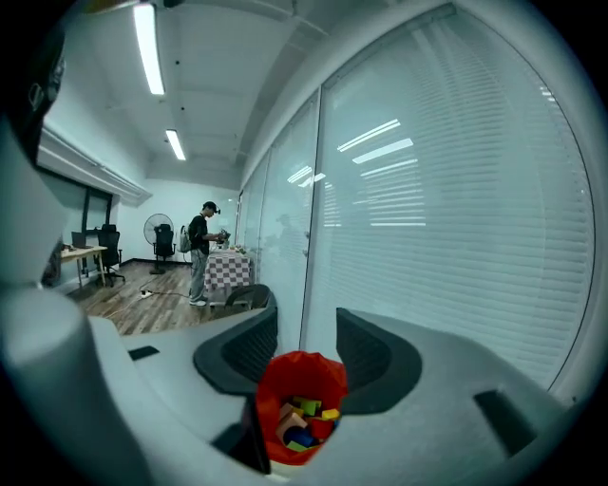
1. Tell me the distance between the camera and pixel (373, 267). I need it in cm.
49.6
2. Tell me the distance between the camera and pixel (179, 171). I need it in cm.
333.0
3. Tell me the distance between the camera and pixel (313, 196). I need it in cm.
84.3
4. Tell me the distance between the camera and pixel (352, 305). I need it in cm.
55.6
5. Tell me the distance between the camera and pixel (308, 206). I need it in cm.
88.3
